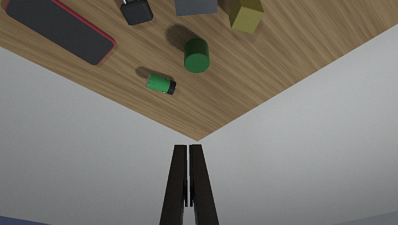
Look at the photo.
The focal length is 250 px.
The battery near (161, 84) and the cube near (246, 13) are 18.7 centimeters apart.
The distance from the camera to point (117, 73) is 44.2 centimeters.
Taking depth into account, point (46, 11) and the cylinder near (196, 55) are 21.9 centimeters apart.
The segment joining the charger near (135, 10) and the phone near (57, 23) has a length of 12.0 centimeters.
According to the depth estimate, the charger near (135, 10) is 33.6 centimeters from the camera.
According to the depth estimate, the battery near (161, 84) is 43.6 centimeters from the camera.
